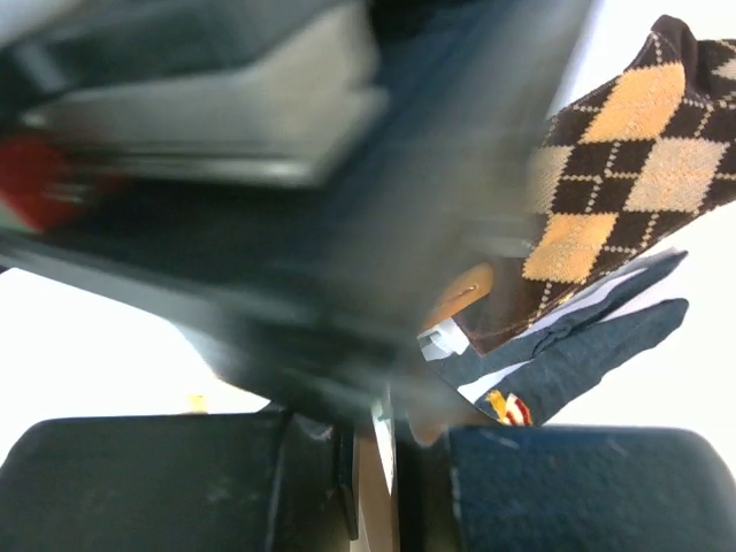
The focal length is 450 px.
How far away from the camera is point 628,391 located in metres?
0.438

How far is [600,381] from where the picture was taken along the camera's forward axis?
415 millimetres

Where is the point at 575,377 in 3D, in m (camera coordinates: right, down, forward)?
(0.183, 0.091, 0.404)

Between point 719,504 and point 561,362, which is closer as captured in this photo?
point 719,504

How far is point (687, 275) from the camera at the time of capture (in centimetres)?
42.5

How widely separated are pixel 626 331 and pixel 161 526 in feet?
1.483

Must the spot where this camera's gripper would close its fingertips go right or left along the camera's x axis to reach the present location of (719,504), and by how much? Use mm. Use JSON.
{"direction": "right", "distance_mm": 22}

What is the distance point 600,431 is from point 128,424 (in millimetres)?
36

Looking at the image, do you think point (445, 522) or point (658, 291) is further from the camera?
point (658, 291)

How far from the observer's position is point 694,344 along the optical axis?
1.424ft

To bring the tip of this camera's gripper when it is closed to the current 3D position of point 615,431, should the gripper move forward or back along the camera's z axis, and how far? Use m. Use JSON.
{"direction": "back", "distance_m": 0.116}

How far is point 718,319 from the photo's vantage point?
0.433 meters

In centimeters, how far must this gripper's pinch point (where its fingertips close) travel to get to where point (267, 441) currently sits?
11.6

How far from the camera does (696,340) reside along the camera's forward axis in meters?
0.434

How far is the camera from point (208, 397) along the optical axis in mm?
350

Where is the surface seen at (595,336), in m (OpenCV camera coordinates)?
(0.203, 0.055, 0.409)

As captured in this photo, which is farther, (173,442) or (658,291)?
(658,291)

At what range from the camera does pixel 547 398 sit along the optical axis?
0.399 meters

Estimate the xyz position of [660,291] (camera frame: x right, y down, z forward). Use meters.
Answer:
(0.276, 0.014, 0.427)

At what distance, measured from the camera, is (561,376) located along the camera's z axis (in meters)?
0.405

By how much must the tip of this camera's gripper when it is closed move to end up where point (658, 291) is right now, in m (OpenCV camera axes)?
(0.273, -0.005, 0.279)

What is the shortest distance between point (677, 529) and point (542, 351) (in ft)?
1.348

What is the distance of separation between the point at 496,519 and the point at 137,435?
27 mm
